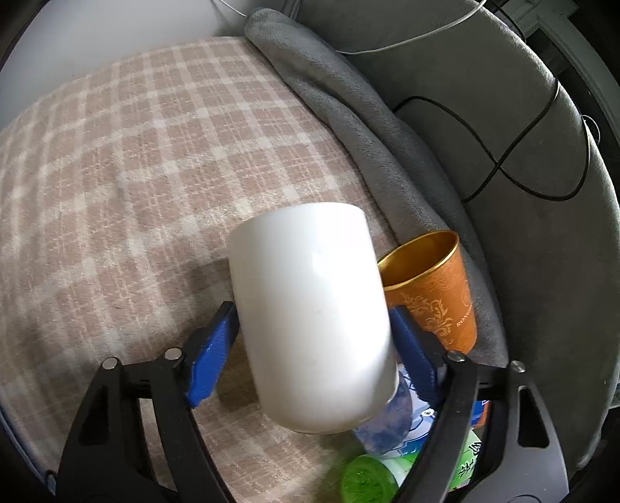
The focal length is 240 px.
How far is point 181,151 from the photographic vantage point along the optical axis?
0.147m

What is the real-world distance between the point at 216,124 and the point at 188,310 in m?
0.143

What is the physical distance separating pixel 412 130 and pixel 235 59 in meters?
0.209

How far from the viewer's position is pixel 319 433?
75 millimetres

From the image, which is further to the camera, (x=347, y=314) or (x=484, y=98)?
(x=484, y=98)

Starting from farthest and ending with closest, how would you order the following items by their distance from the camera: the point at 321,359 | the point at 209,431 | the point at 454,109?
1. the point at 454,109
2. the point at 209,431
3. the point at 321,359

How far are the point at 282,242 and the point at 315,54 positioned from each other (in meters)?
0.215

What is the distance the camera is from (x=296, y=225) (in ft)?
0.288

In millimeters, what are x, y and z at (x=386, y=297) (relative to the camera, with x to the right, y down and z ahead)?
(44, 31, 135)

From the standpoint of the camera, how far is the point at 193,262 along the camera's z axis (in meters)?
0.131

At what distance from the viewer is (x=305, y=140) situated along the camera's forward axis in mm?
193

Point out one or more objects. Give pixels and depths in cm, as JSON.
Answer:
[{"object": "white cup", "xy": [314, 310], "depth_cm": 8.2}, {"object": "orange cup", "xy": [434, 294], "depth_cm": 12.1}, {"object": "checked blanket", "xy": [136, 163], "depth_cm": 13.0}]

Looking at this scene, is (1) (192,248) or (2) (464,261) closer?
(1) (192,248)

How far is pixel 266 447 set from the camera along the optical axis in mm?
109

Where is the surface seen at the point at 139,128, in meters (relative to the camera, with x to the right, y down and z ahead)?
(-0.137, -0.093, 0.136)

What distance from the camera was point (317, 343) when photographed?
80mm

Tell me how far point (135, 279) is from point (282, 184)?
0.121 m

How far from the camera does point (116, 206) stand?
11.7 centimetres
